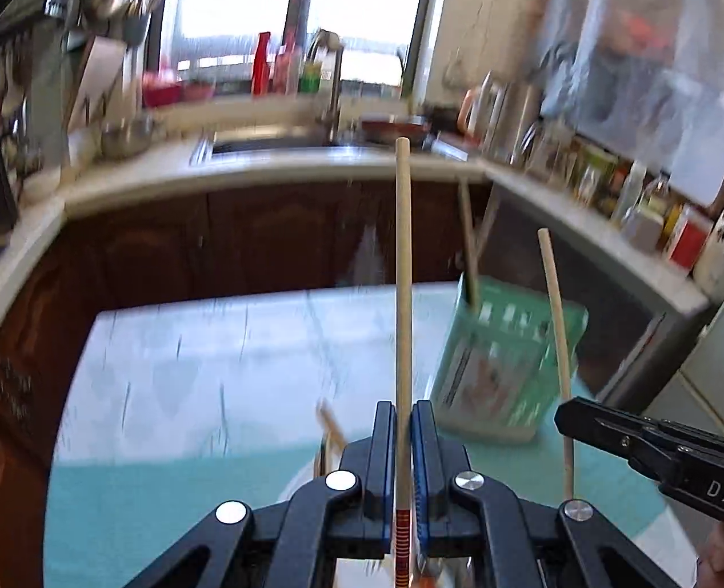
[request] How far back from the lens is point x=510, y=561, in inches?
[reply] around 1.8 inches
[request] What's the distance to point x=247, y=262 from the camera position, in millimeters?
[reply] around 814 millimeters
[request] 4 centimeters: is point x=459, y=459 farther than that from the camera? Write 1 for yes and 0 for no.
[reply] 1
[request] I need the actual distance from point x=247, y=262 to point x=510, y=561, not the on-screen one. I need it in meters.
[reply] around 0.835 meters
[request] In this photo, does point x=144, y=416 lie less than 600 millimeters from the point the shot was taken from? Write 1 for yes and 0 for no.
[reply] 1
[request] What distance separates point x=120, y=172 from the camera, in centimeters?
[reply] around 69.3 centimeters
